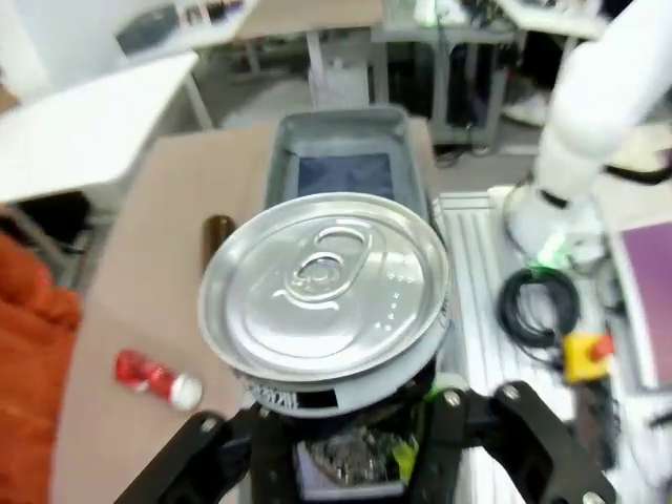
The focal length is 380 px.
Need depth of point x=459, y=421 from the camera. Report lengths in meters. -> 0.09 meters.
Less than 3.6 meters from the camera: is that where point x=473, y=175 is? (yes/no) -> Yes.
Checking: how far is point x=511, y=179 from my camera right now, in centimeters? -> 174 centimeters.
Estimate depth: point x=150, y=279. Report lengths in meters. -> 0.57 meters.
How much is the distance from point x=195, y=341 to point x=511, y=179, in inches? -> 68 inches.
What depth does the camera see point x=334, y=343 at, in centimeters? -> 9 centimeters.
